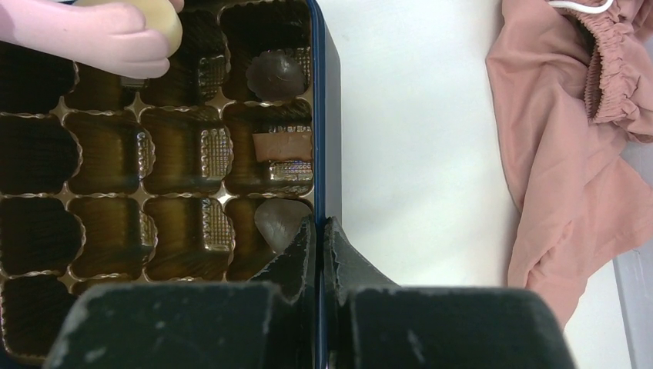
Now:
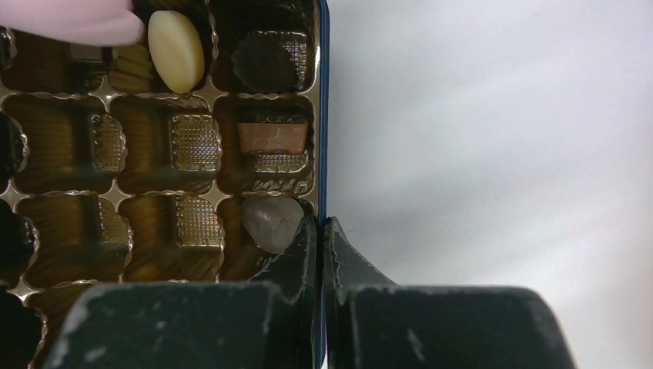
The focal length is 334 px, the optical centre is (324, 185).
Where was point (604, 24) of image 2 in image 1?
[446, 82]
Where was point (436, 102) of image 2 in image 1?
[347, 127]
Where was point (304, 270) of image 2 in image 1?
on the gripper
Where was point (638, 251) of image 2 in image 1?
[479, 228]
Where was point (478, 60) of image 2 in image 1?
[373, 100]
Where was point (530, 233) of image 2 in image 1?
[414, 218]
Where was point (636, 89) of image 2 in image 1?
[468, 122]
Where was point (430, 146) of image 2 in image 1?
[344, 158]
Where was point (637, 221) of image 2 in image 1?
[477, 208]
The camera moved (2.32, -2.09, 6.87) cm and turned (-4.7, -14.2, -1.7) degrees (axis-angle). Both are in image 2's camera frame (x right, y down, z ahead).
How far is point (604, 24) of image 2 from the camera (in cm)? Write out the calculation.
Match in image 1: (446, 82)
Lens distortion: small
Corrected for the turn = (446, 82) rotated by (4.7, 14.2, 1.7) degrees = (562, 40)
Disparity in x = 562 - 604 = -42 px
Pixels from centre = 562 - 324 = 238 px
Depth = (focal length × move right - pixels from centre × move ahead) / disparity = (334 × 2.32 - 238 × 6.87) / (-42) = (774.88 - 1635.06) / (-42) = -860.18 / (-42) = 20.5 cm
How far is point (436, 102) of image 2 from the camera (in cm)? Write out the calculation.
Match in image 1: (347, 127)
Lens distortion: small
Corrected for the turn = (347, 127) rotated by (4.7, 14.2, 1.7) degrees = (437, 96)
Disparity in y = 96 - 102 = -6 px, too small to triangulate
Estimated depth ≈ 20.0 cm
